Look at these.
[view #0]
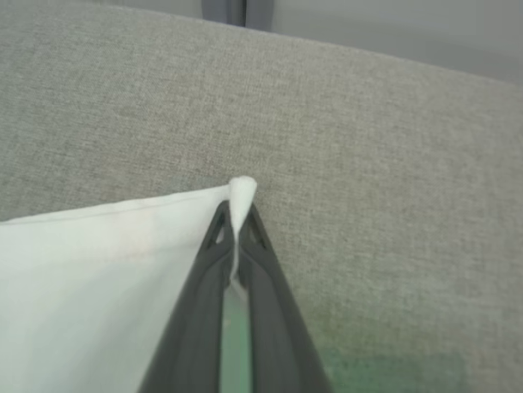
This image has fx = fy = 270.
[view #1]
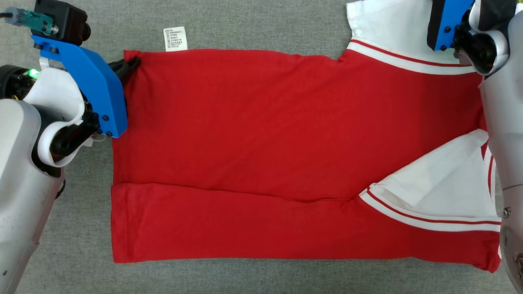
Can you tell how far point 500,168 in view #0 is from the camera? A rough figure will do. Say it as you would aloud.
five inches
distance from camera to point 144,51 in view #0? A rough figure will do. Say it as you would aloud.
five inches
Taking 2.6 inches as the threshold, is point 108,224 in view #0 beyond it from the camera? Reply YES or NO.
YES
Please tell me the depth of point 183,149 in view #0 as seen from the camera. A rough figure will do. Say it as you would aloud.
five inches
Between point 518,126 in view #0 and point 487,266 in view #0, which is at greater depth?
point 518,126 in view #0
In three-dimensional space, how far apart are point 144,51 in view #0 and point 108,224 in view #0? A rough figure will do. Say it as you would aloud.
four inches
